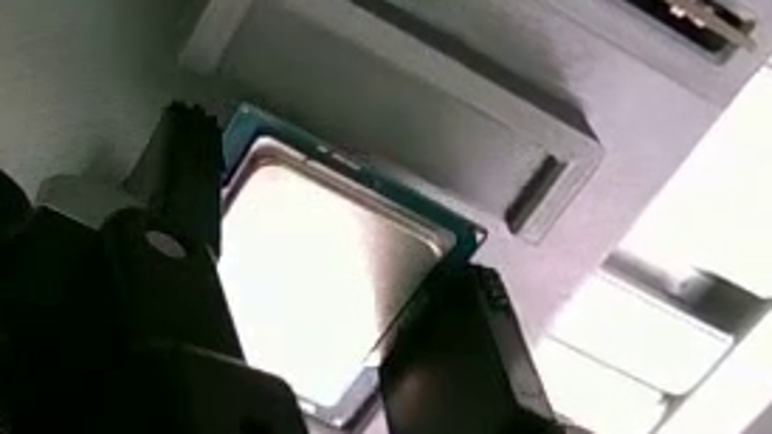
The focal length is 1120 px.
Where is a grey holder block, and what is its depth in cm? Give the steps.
Pixel: (331, 57)
Edges: (362, 155), (427, 33)
Span in the image = √((427 − 362)² + (155 − 33)²) = 138 px
Physical span ≈ 1.9 cm
Distance = focal length × physical span ÷ span in the image = 1120 × 1.9 ÷ 138 = 15.4 cm
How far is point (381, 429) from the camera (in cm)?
19.4
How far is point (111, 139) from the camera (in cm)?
16.6
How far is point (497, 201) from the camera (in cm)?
16.1
